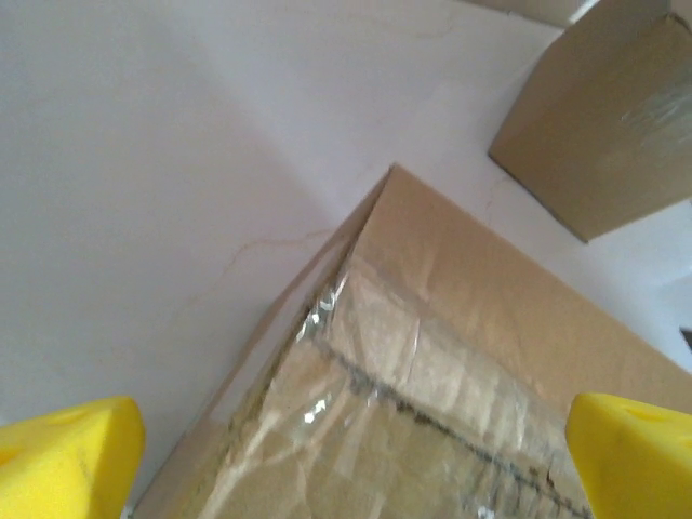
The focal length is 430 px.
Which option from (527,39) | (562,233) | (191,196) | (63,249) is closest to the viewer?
(63,249)

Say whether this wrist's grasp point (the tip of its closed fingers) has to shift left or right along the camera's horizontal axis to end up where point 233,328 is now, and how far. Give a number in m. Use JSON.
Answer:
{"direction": "left", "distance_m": 0.070}

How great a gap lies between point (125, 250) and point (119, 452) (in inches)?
7.44

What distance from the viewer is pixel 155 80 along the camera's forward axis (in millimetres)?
297

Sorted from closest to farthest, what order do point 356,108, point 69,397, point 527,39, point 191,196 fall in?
point 69,397 → point 191,196 → point 356,108 → point 527,39

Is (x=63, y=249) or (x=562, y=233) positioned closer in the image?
(x=63, y=249)

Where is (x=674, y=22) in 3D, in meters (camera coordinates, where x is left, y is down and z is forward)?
(-0.202, -0.146, 0.261)

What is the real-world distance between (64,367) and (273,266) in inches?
5.00

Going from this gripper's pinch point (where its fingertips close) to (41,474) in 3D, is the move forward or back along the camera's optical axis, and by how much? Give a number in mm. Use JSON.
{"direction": "back", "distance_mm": 28}

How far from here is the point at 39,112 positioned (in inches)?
10.20

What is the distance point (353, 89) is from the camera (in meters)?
0.37

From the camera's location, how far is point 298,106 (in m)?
0.34

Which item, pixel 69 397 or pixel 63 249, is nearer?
pixel 69 397

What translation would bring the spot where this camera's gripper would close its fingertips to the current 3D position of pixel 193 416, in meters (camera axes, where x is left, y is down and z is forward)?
(0.086, 0.052, 0.139)

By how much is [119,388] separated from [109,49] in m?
0.23

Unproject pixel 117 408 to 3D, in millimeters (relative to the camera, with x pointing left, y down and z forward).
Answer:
(47, 30, 86)

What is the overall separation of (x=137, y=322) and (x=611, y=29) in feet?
1.32

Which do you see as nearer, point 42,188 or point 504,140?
point 42,188

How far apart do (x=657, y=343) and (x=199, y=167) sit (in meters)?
0.44

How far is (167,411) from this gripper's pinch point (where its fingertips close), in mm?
174

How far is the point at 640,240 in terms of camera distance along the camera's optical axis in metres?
0.45

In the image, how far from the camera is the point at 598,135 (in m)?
0.33

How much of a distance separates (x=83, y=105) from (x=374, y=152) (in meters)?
0.21

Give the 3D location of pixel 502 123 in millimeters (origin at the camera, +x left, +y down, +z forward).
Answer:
(-157, -136, 426)

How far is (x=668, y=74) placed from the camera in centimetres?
28.0

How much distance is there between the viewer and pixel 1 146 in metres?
0.24

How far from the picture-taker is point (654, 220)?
47.3cm
